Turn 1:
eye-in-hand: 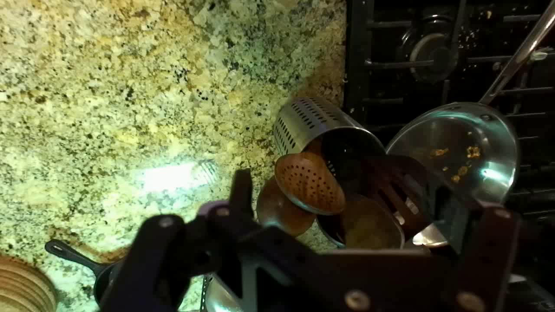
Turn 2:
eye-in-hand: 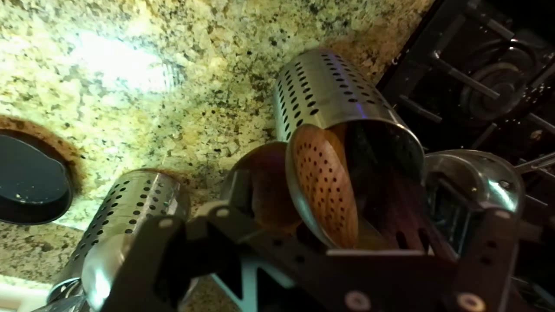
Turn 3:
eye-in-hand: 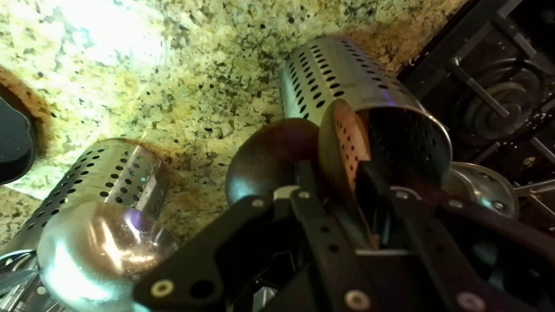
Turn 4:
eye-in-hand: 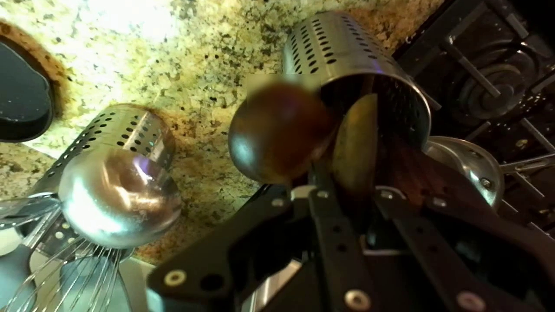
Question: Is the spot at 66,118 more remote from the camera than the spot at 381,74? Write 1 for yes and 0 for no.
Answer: 1

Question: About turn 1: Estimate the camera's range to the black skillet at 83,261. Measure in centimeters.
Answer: The camera is separated from the black skillet at 83,261 by 56.7 centimetres.

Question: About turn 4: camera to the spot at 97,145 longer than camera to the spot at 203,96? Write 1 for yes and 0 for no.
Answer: 0

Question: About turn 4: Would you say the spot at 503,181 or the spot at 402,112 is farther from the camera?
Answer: Measured from the camera, the farther of the spot at 503,181 and the spot at 402,112 is the spot at 503,181.

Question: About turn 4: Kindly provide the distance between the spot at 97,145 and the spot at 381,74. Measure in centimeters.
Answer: Between the spot at 97,145 and the spot at 381,74, the distance is 30.9 centimetres.

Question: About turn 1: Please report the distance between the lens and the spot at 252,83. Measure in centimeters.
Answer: From the lens, the spot at 252,83 is about 51.1 centimetres away.

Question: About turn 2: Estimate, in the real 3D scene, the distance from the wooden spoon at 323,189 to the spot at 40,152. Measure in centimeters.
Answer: The Euclidean distance from the wooden spoon at 323,189 to the spot at 40,152 measures 39.5 centimetres.

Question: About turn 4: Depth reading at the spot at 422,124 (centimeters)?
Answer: The camera sees the spot at 422,124 at a depth of 26.5 centimetres.

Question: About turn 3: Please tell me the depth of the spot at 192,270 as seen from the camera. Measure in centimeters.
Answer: The spot at 192,270 has a depth from the camera of 7.8 centimetres.

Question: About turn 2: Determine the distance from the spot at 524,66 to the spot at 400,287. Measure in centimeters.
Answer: A string stretched from the spot at 524,66 to the spot at 400,287 would measure 47.1 centimetres.

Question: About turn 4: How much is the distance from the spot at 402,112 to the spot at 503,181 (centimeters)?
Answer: distance from the spot at 402,112 to the spot at 503,181 is roughly 26.0 centimetres

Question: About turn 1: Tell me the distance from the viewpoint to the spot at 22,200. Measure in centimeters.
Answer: Seen from the camera, the spot at 22,200 lies at a depth of 52.1 centimetres.

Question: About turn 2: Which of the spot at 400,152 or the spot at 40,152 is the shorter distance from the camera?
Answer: The spot at 400,152 and the spot at 40,152 differ in depth, and the closer of them is the spot at 400,152.

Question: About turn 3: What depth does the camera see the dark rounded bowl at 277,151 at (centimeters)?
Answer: The dark rounded bowl at 277,151 appears at a camera distance of 16.5 centimetres.

